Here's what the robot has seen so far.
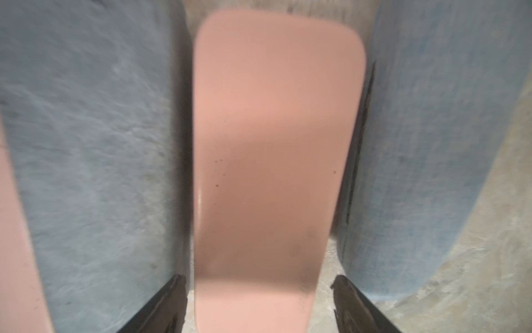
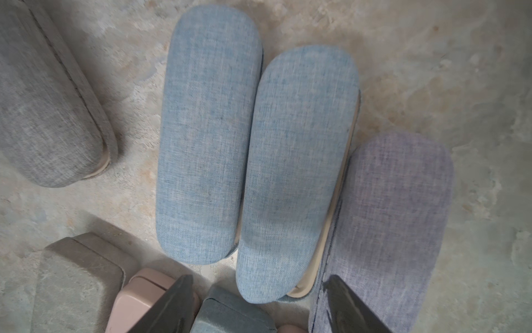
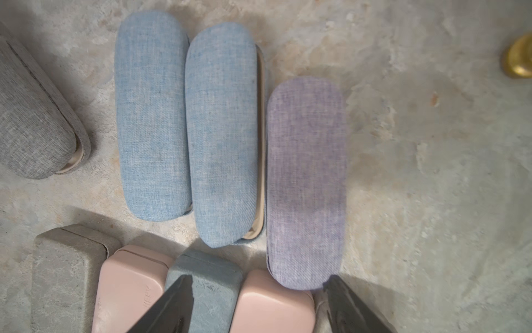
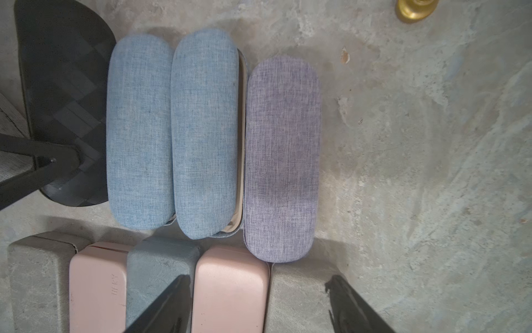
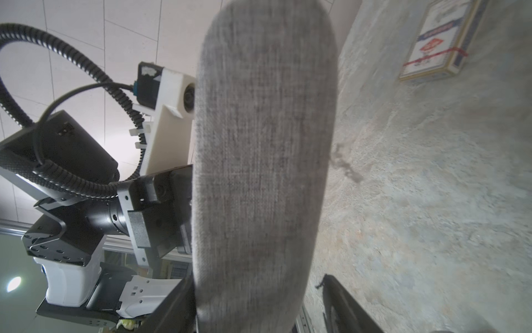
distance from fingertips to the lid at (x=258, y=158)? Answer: 6.7 cm.
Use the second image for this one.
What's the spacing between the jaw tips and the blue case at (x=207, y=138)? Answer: 8.3 cm.
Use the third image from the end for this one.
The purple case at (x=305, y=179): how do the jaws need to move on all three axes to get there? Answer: 3.4 cm to the right, then 2.3 cm up, then 6.1 cm forward.
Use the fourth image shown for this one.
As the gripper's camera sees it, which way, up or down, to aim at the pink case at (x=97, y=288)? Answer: Down.
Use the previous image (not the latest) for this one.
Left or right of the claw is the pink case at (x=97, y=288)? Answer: Left.
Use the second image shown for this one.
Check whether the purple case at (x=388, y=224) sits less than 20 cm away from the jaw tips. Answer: Yes.
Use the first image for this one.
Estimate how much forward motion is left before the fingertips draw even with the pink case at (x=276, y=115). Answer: 1.2 cm.
